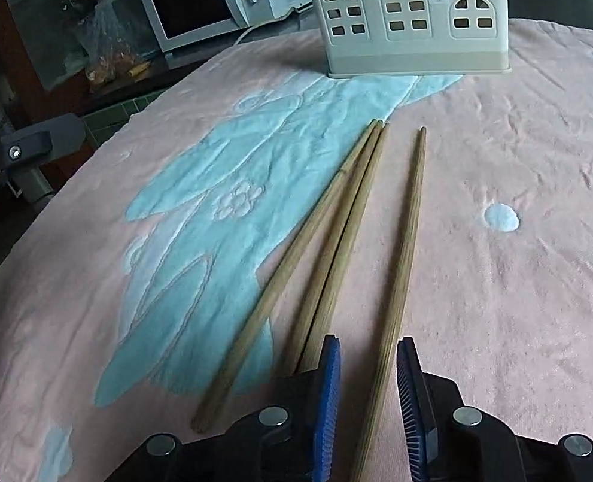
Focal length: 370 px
From the camera's viewpoint, the farther of the surface at (434, 346) and the surface at (82, 407) is the surface at (82, 407).
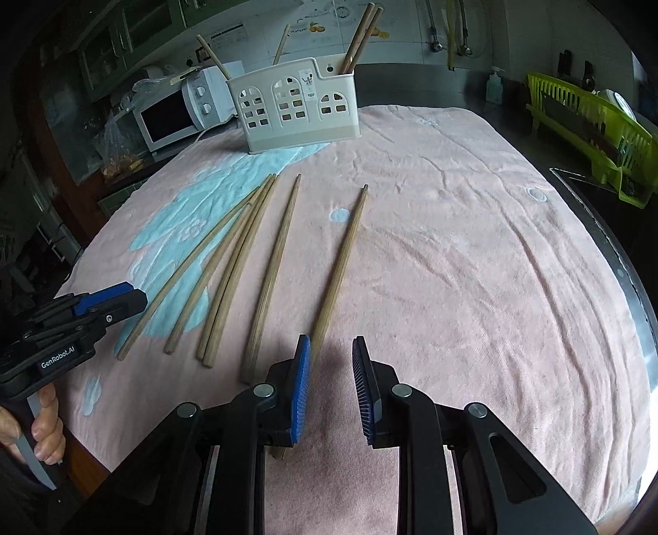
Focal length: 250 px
From the camera's viewpoint, the farther of the surface at (240, 280) and the surface at (524, 284) is the surface at (240, 280).
